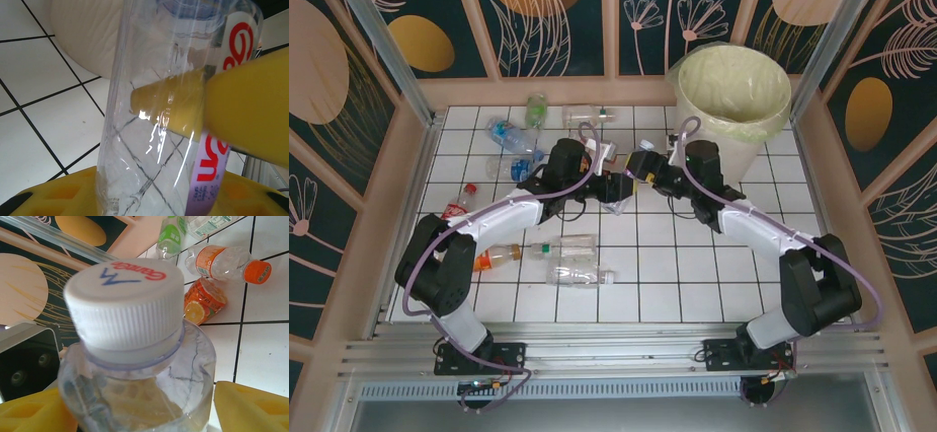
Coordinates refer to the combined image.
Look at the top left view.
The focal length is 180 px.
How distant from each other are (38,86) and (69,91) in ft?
0.141

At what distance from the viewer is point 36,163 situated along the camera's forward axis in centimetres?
21.5

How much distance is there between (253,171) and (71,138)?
53.3 centimetres

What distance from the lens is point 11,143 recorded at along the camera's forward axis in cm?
20.7

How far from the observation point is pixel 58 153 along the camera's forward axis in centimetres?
23.4

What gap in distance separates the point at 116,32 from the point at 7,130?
0.184 m

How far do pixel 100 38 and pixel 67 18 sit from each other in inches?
2.27

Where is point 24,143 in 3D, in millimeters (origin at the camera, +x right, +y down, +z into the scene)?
(-145, 41, 216)

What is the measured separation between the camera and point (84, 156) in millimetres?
253

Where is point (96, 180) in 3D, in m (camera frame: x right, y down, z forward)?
(-0.019, 0.030, 0.073)

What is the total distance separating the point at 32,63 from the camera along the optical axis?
0.263 metres

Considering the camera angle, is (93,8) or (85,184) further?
(93,8)

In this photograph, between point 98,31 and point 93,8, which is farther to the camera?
point 98,31

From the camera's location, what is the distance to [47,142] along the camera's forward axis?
9.13 inches

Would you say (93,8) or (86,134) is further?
(86,134)

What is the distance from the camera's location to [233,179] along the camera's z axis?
0.074 m

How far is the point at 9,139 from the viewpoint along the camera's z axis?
0.683 feet
